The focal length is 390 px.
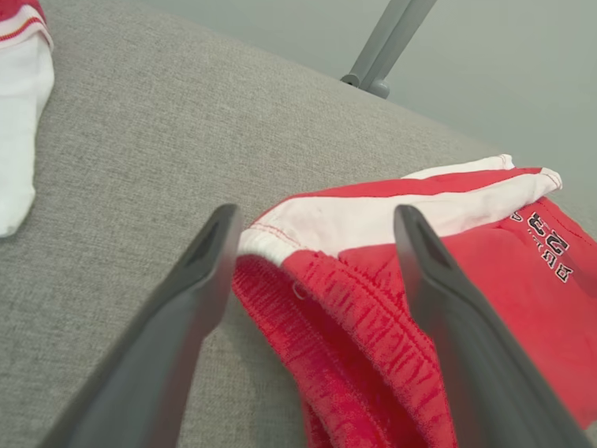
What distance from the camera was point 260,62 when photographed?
0.904 feet

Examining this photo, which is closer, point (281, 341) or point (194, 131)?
point (281, 341)

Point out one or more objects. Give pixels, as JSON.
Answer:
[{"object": "shorts", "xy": [535, 303]}]

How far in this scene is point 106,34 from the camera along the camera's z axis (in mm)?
222

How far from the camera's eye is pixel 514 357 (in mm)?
67

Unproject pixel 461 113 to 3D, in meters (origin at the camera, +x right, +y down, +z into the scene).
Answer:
(0.287, -0.195, 0.660)

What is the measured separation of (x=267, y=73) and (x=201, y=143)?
0.101 m

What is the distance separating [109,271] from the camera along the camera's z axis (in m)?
0.145

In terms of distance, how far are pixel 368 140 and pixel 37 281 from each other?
212 mm

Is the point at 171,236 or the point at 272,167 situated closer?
the point at 171,236

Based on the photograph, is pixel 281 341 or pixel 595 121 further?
pixel 595 121

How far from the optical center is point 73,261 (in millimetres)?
141

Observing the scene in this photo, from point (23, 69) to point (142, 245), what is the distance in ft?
0.327

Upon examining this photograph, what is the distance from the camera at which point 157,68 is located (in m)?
0.223

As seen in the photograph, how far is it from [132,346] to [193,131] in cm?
15.6

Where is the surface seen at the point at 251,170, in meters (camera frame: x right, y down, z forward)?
(-0.025, -0.028, 0.205)

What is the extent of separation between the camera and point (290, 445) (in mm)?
139

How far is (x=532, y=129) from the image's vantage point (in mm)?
686
